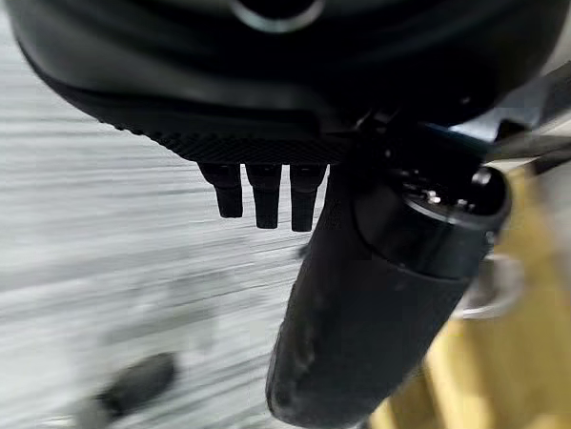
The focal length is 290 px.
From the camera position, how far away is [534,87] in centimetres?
6.8

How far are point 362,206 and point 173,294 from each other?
1.738 feet

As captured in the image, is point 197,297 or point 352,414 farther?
point 197,297

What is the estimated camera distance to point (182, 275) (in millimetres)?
537

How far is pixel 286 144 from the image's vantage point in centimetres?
7.2

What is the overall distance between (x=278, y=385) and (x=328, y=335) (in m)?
0.037

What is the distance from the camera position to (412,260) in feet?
0.199

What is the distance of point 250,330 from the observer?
0.554 m

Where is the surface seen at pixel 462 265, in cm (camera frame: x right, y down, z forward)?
(3.8, 1.1, 6.1)

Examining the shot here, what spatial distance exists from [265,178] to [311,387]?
0.096 metres

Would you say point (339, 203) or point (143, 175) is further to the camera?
point (143, 175)

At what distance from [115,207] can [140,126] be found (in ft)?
1.761

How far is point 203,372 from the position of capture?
0.508 m

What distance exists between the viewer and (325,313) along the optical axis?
0.077 metres

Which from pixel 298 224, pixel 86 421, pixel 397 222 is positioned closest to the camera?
pixel 397 222

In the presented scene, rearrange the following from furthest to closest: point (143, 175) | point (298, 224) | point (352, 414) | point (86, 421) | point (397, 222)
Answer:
1. point (143, 175)
2. point (86, 421)
3. point (298, 224)
4. point (352, 414)
5. point (397, 222)

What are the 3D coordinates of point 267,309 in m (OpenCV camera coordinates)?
(-0.036, 0.188, 0.577)

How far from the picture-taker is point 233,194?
15.7 cm

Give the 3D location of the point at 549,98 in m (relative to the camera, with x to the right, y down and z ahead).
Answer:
(0.125, -0.055, 0.136)

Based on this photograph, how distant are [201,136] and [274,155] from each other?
19mm

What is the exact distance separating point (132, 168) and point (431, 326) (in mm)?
592

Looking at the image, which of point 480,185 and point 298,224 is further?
point 298,224

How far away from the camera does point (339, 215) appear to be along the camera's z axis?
6.9 cm
